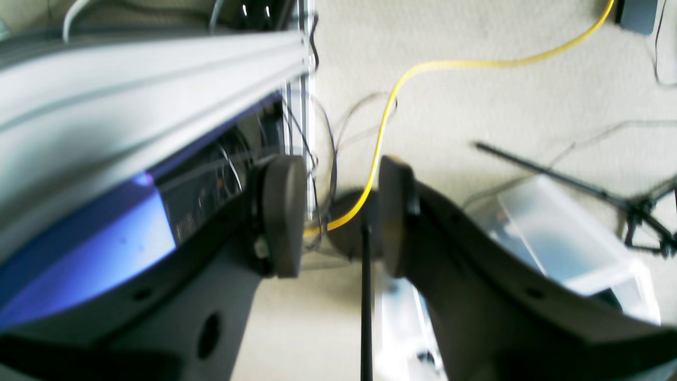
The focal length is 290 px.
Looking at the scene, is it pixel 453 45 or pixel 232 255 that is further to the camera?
pixel 453 45

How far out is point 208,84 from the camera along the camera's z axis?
223 millimetres

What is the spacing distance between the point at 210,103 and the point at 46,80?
121mm

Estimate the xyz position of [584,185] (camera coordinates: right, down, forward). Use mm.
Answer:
(572, -13, 670)

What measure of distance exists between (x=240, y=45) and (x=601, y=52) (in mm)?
673

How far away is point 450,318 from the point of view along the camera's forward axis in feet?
0.246

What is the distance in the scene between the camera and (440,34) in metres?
0.566

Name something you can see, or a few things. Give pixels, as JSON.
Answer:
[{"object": "yellow cable", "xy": [384, 121]}]

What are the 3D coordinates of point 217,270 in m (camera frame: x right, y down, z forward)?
(-0.030, 0.020, 0.072)

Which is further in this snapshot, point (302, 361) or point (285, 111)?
point (302, 361)

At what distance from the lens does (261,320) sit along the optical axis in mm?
999

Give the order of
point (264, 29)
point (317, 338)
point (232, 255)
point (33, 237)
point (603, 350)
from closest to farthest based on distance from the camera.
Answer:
point (603, 350), point (232, 255), point (33, 237), point (264, 29), point (317, 338)

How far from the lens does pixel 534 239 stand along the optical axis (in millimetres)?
578

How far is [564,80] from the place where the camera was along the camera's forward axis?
1.901ft

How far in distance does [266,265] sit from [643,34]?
80.1cm

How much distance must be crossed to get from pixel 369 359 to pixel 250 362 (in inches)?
34.78

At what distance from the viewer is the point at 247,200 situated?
0.087m

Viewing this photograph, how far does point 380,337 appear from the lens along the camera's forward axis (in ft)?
2.126
